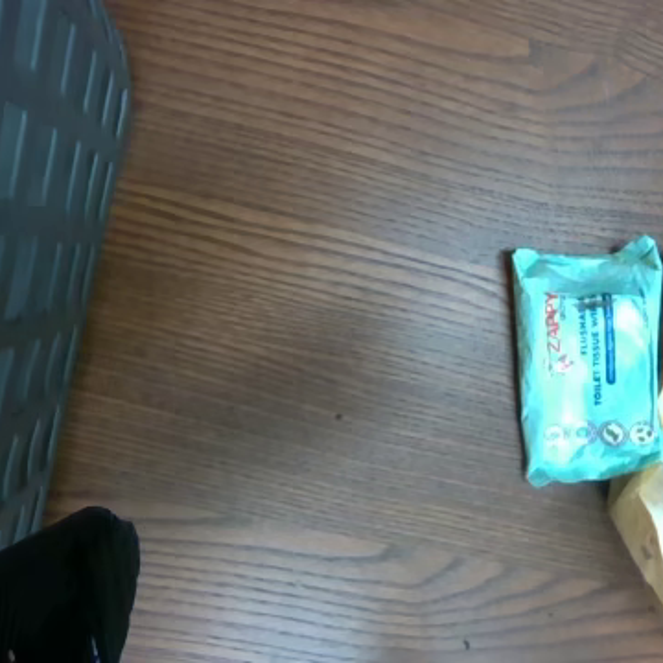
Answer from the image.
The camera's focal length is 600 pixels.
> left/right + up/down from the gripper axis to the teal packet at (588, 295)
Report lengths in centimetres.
Right by 8.9 cm / down by 4.5 cm.
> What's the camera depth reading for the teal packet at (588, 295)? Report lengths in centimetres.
30.6 cm.
